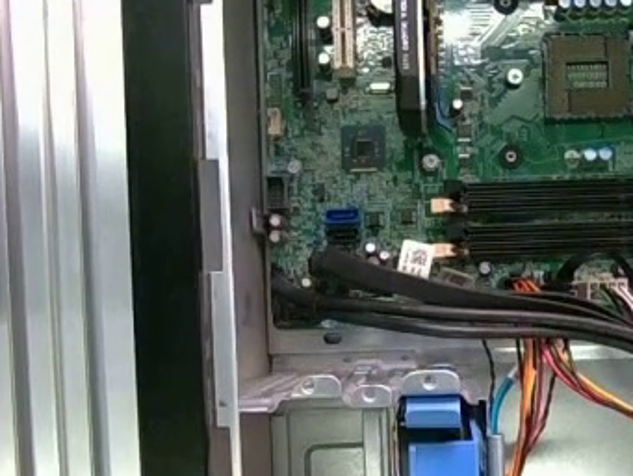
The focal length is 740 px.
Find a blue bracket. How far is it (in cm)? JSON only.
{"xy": [446, 449], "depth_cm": 21.8}
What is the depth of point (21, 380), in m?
0.38
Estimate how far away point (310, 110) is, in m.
0.35
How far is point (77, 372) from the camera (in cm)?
37.9
